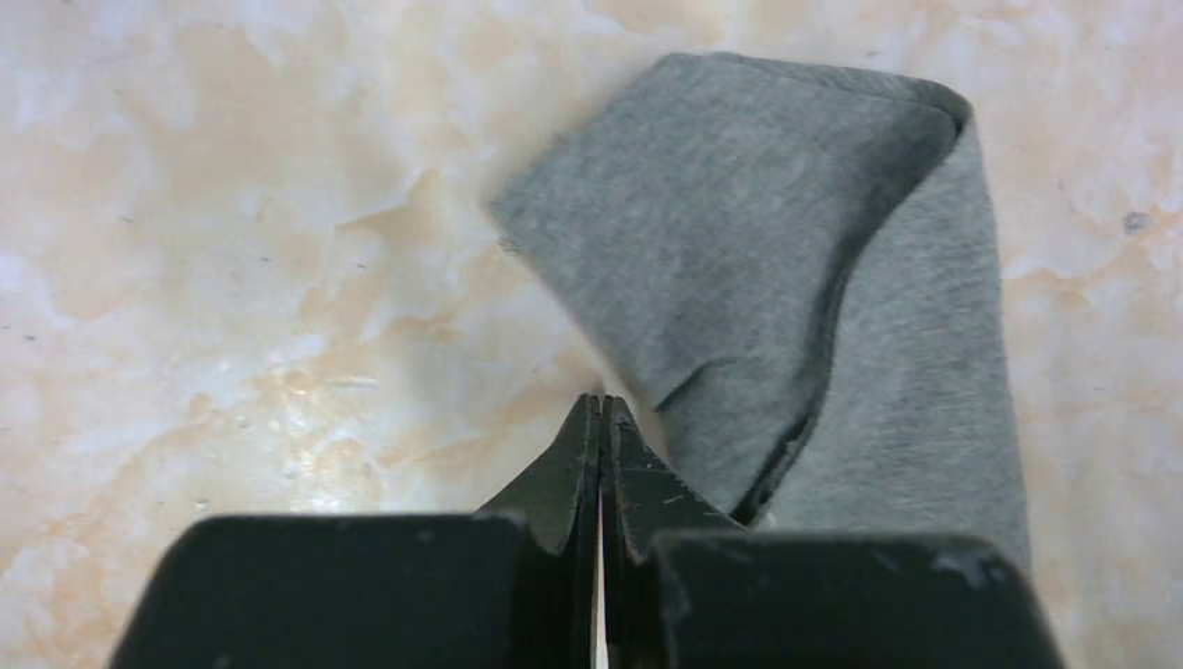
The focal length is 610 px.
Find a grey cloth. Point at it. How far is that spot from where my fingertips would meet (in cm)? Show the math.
Where the fingertips would meet: pixel (601, 413), depth ≈ 14.9 cm
Grey cloth: pixel (749, 226), depth ≈ 14.6 cm
Forward = object depth - fingertip depth = 14.6 - 14.9 = -0.3 cm
Right of the fingertips ≈ 3.6 cm
Down from the fingertips ≈ -4.5 cm
Distance = √(forward² + right² + down²) = √((-0.3)² + 3.6² + (-4.5)²) = 5.8 cm
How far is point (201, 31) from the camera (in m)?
0.140
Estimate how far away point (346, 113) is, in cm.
14.4
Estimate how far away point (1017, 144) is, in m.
0.156
